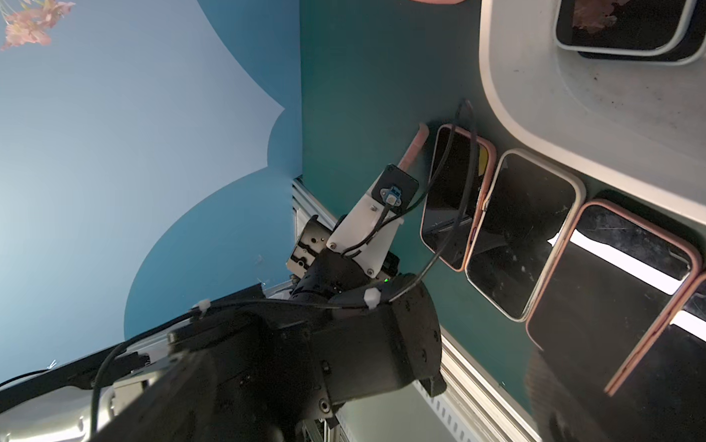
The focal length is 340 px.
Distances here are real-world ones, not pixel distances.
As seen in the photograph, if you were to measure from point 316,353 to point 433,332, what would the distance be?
62mm

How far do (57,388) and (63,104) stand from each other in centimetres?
47.9

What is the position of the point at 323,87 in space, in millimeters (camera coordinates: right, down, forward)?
(-49, -214, 558)

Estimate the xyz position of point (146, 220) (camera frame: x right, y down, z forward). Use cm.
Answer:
(-38.6, -0.3, 63.9)

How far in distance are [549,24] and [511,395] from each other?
1.100ft

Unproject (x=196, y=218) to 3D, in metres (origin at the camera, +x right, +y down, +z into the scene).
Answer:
(-0.311, -0.008, 0.682)

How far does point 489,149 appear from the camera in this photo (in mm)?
310

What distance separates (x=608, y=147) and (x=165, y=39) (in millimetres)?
602

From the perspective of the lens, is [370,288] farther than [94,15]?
No

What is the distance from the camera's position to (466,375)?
16.51 inches

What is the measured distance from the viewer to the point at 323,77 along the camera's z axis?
552 mm

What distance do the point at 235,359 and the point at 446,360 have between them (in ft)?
1.129

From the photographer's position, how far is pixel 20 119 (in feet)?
1.584

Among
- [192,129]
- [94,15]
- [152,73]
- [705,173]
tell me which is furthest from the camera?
[192,129]

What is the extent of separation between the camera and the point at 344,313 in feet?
0.579

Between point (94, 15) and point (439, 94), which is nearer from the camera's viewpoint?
point (439, 94)

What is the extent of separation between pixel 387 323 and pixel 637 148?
6.52 inches

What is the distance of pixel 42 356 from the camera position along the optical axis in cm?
66.0

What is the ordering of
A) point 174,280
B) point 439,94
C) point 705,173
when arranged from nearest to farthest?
1. point 705,173
2. point 439,94
3. point 174,280

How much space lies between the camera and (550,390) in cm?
9.2

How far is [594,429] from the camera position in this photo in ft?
0.246

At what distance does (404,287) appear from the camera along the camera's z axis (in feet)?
0.573

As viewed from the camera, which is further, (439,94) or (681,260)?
(439,94)
